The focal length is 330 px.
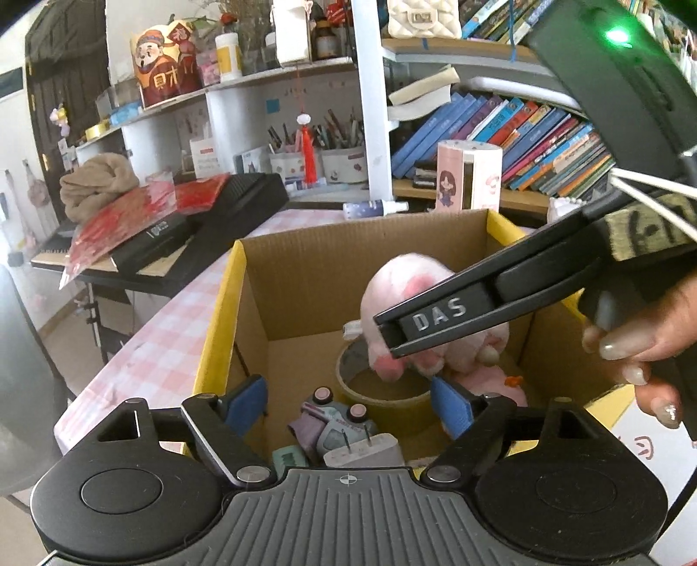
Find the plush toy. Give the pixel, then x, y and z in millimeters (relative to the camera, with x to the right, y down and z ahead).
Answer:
(405, 283), at (34, -10, 198)

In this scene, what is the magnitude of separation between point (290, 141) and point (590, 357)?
0.83 m

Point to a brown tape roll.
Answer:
(384, 394)

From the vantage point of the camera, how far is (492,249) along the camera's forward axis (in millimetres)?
286

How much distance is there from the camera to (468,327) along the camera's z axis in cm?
12.7

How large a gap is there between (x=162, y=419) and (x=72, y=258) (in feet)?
2.51

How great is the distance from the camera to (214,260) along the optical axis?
51.8 centimetres

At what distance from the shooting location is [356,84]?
707mm

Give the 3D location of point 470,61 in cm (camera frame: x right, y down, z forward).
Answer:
(23.3, -46.4, 47.5)

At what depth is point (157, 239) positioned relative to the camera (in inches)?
18.98

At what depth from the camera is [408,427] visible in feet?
0.71

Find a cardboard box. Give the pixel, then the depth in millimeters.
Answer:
[227,300], 199 millimeters

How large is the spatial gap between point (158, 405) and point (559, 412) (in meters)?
0.32

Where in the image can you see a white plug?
(364,453)

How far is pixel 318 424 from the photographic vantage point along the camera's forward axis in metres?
0.20

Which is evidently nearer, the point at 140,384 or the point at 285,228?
the point at 140,384

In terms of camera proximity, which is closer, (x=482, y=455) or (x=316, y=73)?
(x=482, y=455)

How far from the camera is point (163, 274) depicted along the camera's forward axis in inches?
18.12

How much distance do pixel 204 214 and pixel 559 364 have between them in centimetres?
59.1

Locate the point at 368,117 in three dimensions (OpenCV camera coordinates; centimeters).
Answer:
(3.0, -31.4, 49.7)

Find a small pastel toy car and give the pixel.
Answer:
(338,422)
